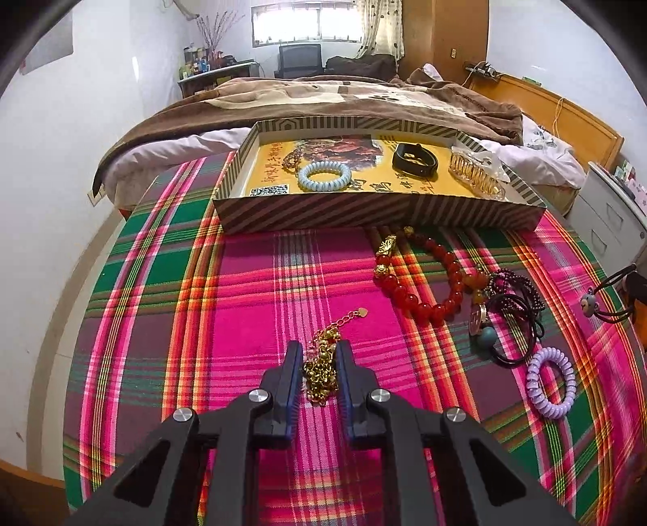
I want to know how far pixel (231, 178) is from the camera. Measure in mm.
Close to 206 mm.
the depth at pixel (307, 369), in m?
The depth is 0.121 m.
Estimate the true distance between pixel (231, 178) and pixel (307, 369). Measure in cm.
approx 18.1 cm
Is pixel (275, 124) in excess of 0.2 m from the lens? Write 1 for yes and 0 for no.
1
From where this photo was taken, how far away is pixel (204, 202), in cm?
It's roughly 22.7 cm from the lens.
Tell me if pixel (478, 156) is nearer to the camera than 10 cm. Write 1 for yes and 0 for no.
0
